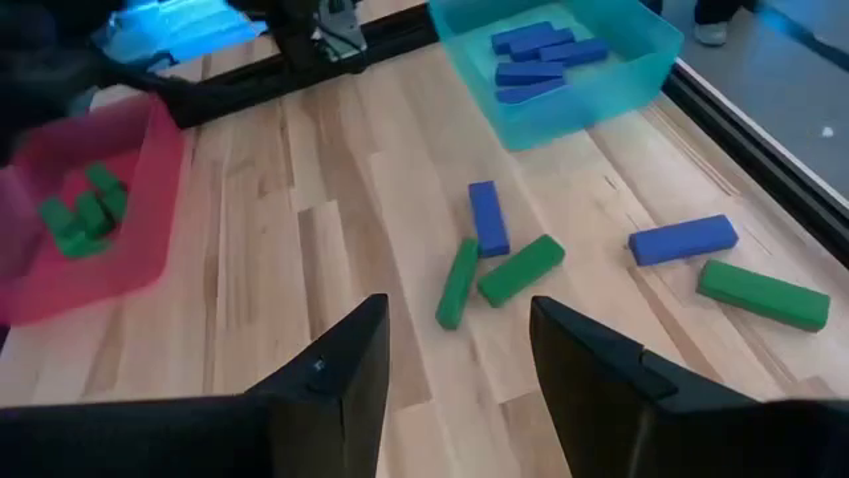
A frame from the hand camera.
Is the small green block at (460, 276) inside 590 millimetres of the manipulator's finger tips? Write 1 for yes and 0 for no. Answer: 1
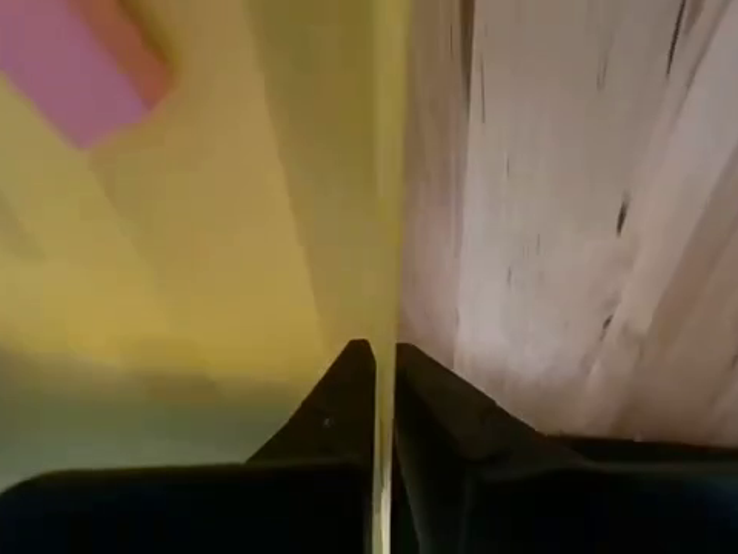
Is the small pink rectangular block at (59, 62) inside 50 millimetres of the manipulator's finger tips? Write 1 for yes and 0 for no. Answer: 0
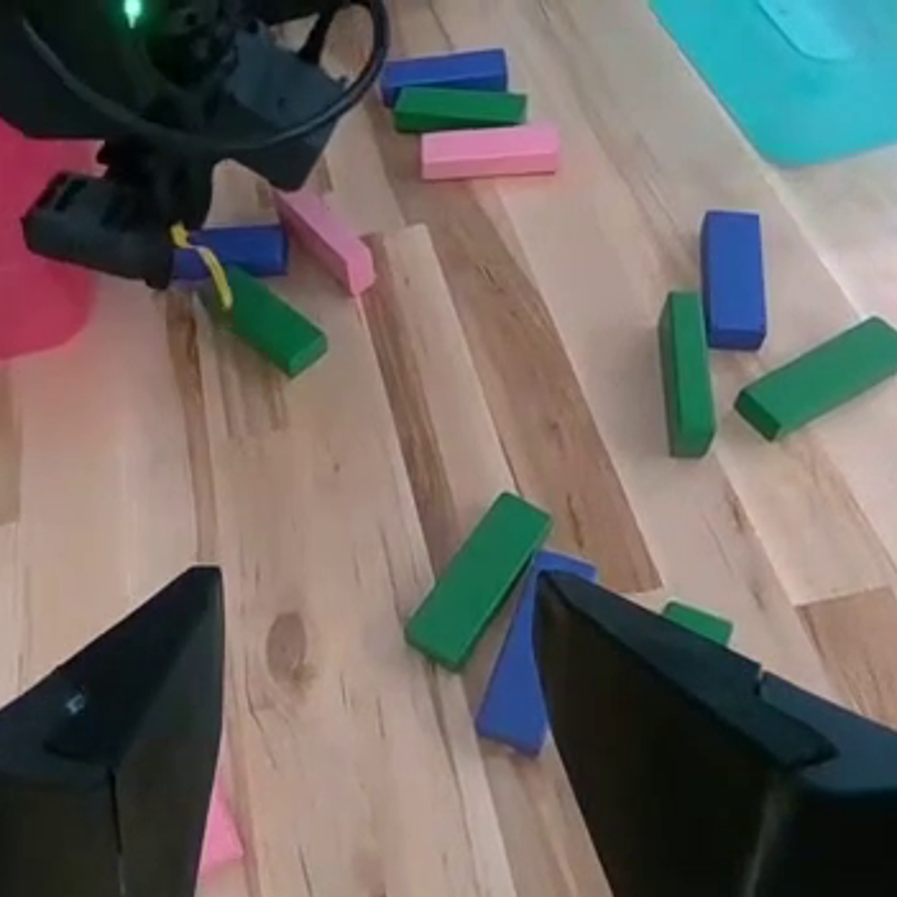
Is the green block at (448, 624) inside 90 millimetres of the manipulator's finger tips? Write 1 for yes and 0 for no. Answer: 0
